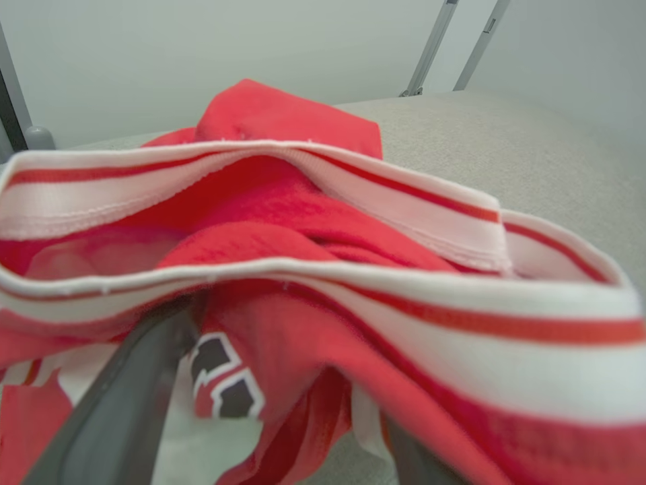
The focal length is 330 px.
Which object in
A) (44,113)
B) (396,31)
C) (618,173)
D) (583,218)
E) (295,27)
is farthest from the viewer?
(396,31)

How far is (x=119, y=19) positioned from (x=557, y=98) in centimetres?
98.0

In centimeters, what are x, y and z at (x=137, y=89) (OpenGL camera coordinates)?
(-33.2, 27.6, -54.3)

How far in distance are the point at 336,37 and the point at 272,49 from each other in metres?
0.181

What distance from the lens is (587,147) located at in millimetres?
663

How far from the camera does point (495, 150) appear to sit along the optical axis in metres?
0.499

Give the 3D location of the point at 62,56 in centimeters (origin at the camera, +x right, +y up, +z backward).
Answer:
(-39.4, 28.4, -43.5)

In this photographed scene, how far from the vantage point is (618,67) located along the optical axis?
0.761 m

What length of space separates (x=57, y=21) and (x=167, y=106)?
0.216m

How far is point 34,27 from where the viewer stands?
391mm

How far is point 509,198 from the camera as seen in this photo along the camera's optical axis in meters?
0.393

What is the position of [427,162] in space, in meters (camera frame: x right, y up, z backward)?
(0.122, 0.094, -0.404)

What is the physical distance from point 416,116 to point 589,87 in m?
0.572

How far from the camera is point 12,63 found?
15.66 inches

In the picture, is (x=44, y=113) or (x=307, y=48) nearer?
(x=44, y=113)

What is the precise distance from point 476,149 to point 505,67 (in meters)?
0.629

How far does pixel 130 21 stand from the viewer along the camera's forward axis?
0.467 meters

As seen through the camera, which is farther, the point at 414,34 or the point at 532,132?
the point at 414,34

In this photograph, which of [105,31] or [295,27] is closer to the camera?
[105,31]

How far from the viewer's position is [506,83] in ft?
3.083

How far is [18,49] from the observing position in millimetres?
392

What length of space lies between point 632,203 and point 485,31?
66.3cm

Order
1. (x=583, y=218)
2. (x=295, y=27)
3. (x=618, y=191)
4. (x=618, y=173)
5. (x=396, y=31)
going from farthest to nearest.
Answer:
(x=396, y=31)
(x=295, y=27)
(x=618, y=173)
(x=618, y=191)
(x=583, y=218)
